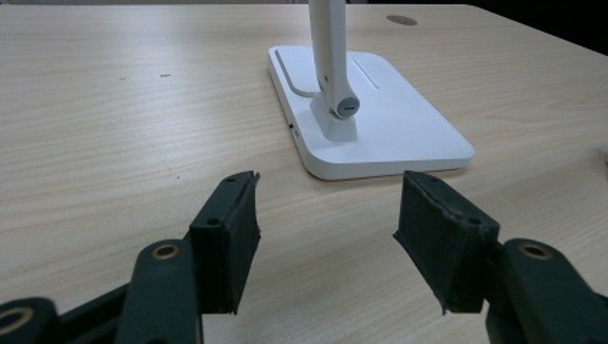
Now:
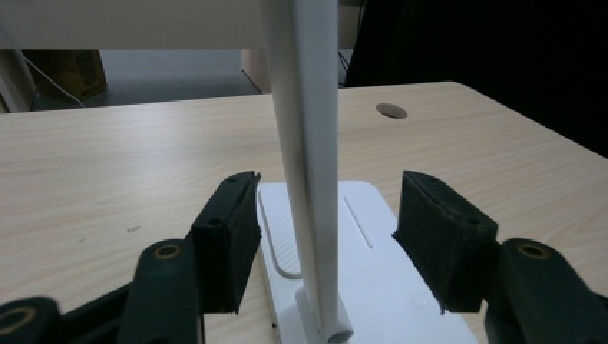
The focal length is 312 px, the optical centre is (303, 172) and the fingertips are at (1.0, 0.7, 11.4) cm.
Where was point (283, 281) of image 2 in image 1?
[298, 98]
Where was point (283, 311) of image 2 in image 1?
[299, 112]
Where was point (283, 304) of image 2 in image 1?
[299, 108]
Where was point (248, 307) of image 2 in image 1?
[266, 118]
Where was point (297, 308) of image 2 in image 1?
[311, 112]
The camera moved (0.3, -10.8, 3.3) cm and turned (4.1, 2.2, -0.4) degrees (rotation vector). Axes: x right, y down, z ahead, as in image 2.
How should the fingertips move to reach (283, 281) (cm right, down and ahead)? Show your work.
Same point in image 1: (298, 98)
Lens distortion: small
Corrected for the turn = (298, 98) rotated by (-4.1, -2.2, 0.4) degrees = (287, 121)
Shift in y = 121 - 281 = -160 px
Pixels from centre = 121 - 172 = -51 px
Depth = (focal length · move down - pixels from centre · move ahead) / shift = (312 · (-10.8) - (-51) · 3.3) / (-160) = (-3369.6 - (-168.3)) / (-160) = -3201.3 / (-160) = 20.0 cm
Right of the camera = (x - centre x) · depth / focal length = (283 - 303) · 20.0 / 312 = -1.3 cm
Down from the camera = (y - centre y) · depth / focal length = (281 - 172) · 20.0 / 312 = 7.0 cm
From the fingertips = (right, down, depth) - fingertips = (-1.3, 7.0, 20.0) - (1.0, 0.7, 11.4) = (-2.3, 6.3, 8.6) cm
Between the fingers? no
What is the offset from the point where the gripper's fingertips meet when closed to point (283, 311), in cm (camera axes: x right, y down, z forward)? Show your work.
Same point in image 1: (299, 112)
Lens distortion: small
Corrected for the turn = (299, 112) rotated by (-4.1, -2.2, 0.4) degrees = (287, 135)
Shift in y = 135 - 311 = -176 px
Pixels from centre = 135 - 172 = -37 px
Depth = (focal length · move down - pixels from centre · move ahead) / shift = (312 · (-10.8) - (-37) · 3.3) / (-176) = (-3369.6 - (-122.1)) / (-176) = -3247.5 / (-176) = 18.5 cm
Right of the camera = (x - centre x) · depth / focal length = (283 - 303) · 18.5 / 312 = -1.2 cm
Down from the camera = (y - centre y) · depth / focal length = (311 - 172) · 18.5 / 312 = 8.2 cm
From the fingertips = (right, down, depth) - fingertips = (-1.2, 8.2, 18.5) - (1.0, 0.7, 11.4) = (-2.2, 7.5, 7.1) cm
Between the fingers? no
